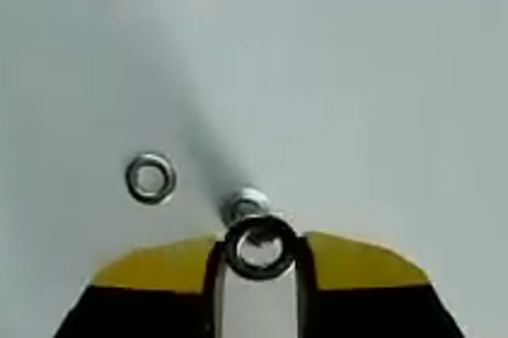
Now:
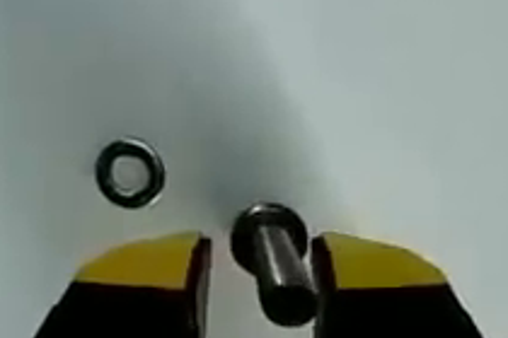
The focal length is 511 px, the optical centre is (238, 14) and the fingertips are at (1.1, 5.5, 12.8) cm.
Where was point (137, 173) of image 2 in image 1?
[155, 178]
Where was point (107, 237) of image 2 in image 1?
[126, 239]
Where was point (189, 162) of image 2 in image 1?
[195, 170]
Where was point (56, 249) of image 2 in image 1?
[83, 242]
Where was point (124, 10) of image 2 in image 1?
[144, 59]
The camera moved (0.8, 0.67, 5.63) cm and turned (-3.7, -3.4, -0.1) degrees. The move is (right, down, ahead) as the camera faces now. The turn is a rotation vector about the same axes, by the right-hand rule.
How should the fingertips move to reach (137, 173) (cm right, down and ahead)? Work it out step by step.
Same point in image 1: (155, 178)
Lens distortion: small
With the camera's turn undone = (155, 178) rotated by (3.7, 3.4, 0.1) degrees = (187, 141)
Parallax in x = 187 - 137 = 50 px
Pixels from centre = 187 - 238 = -51 px
Depth = (focal length * move right - pixels from centre * move ahead) / parallax = (511 * 0.8 - (-51) * 5.63) / 50 = (408.8 - (-287.13)) / 50 = 695.93 / 50 = 13.9 cm
Right of the camera ≈ -2.9 cm
Down from the camera ≈ 4.6 cm
From the fingertips = (right, down, depth) - fingertips = (-2.9, 4.6, 13.9) - (1.1, 5.5, 12.8) = (-4.0, -0.9, 1.1) cm
Would the fingertips close on that exact spot? maybe
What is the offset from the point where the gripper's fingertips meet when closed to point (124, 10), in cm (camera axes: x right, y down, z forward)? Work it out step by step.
Same point in image 1: (144, 59)
Lens distortion: small
With the camera's turn undone = (144, 59) rotated by (3.7, 3.4, 0.1) degrees = (175, 25)
Parallax in x = 175 - 124 = 51 px
Pixels from centre = 175 - 238 = -63 px
Depth = (focal length * move right - pixels from centre * move ahead) / parallax = (511 * 0.8 - (-63) * 5.63) / 51 = (408.8 - (-354.69)) / 51 = 763.49 / 51 = 15.0 cm
Right of the camera = (x - centre x) * depth / focal length = (124 - 238) * 15.0 / 511 = -3.3 cm
Down from the camera = (y - centre y) * depth / focal length = (10 - 14) * 15.0 / 511 = -0.1 cm
From the fingertips = (right, down, depth) - fingertips = (-3.3, -0.1, 15.0) - (1.1, 5.5, 12.8) = (-4.4, -5.6, 2.2) cm
Would the fingertips close on that exact spot? no
